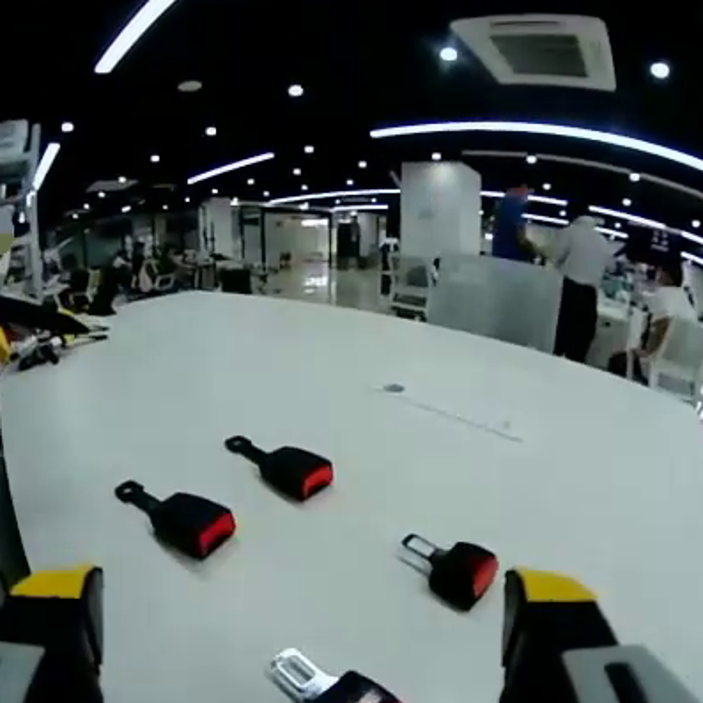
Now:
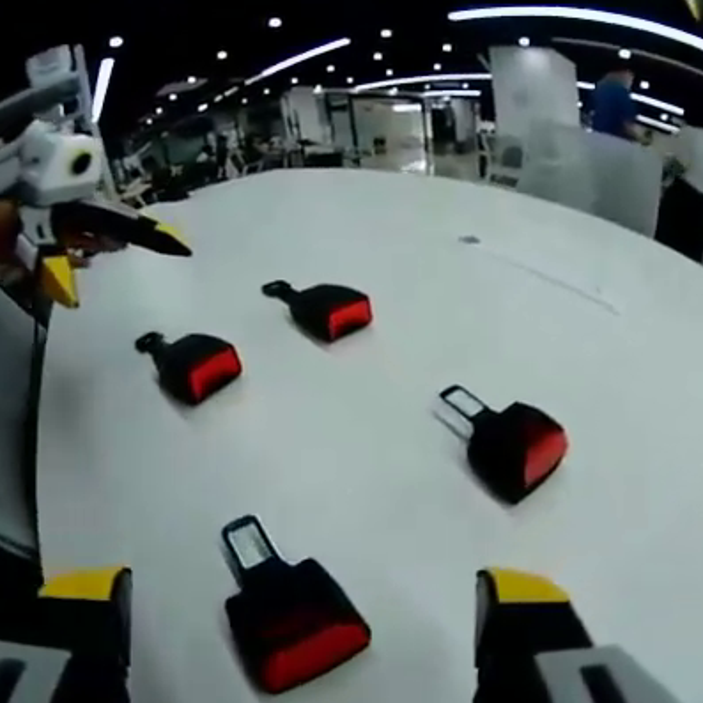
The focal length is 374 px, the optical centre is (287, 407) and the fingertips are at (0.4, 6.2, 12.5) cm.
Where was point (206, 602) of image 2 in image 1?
out of view
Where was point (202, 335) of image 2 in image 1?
[192, 496]
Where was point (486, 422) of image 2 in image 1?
[439, 559]
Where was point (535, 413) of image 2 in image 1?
[474, 548]
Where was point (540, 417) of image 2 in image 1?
[478, 550]
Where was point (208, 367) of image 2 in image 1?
[212, 529]
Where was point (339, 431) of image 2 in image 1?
[329, 576]
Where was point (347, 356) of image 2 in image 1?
[317, 512]
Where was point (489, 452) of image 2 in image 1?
[445, 579]
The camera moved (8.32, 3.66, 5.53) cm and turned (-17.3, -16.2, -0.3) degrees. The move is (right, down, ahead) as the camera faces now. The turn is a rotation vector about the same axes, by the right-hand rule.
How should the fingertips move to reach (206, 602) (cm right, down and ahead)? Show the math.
In image 1: out of view, so can't triangulate
Depth by eye: about 16.2 cm
Right of the camera: about -4.0 cm
Down from the camera: about 9.5 cm
Offset = (right, down, depth) - fingertips = (-4.0, 9.5, 16.2) - (0.4, 6.2, 12.5) = (-4.4, 3.3, 3.7) cm
Would the fingertips close on that exact spot? no
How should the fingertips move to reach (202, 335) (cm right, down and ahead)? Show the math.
In image 1: (192, 496)
Lens distortion: small
Without the rotation = (192, 496) rotated by (17.3, 16.2, 0.3) degrees = (301, 380)
Parallax in x = 301 - 202 = 99 px
Pixels from centre = 301 - 287 = 14 px
Depth = (focal length * move right - pixels from centre * move ahead) / parallax = (374 * 8.32 - 14 * 5.53) / 99 = (3111.68 - 77.42) / 99 = 3034.26 / 99 = 30.6 cm
Right of the camera: about -7.2 cm
Down from the camera: about -6.1 cm
Offset = (right, down, depth) - fingertips = (-7.2, -6.1, 30.6) - (0.4, 6.2, 12.5) = (-7.6, -12.3, 18.1) cm
Would the fingertips close on that exact spot? no
